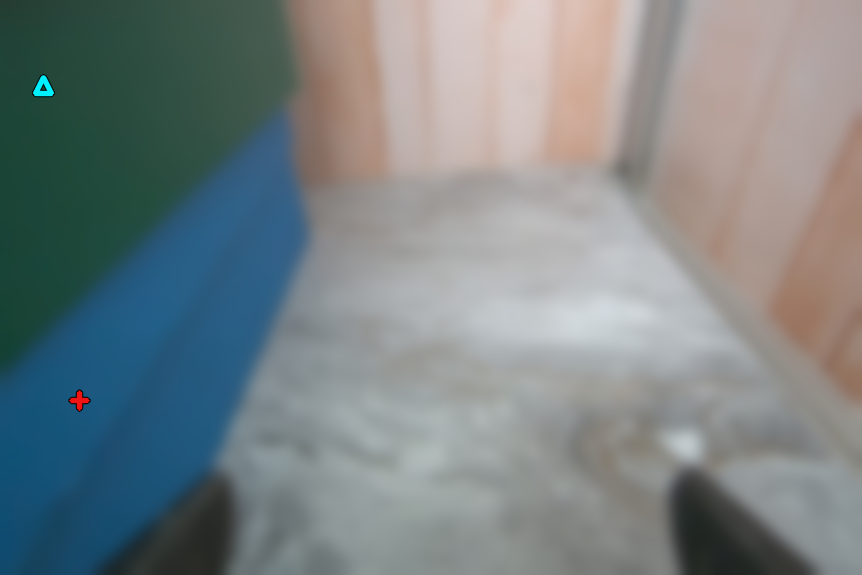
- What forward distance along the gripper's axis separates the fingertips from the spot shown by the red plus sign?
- 46 mm
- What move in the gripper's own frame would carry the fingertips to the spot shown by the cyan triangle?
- Left by 120 mm, up by 67 mm, forward by 72 mm
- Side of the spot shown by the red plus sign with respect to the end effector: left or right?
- Left
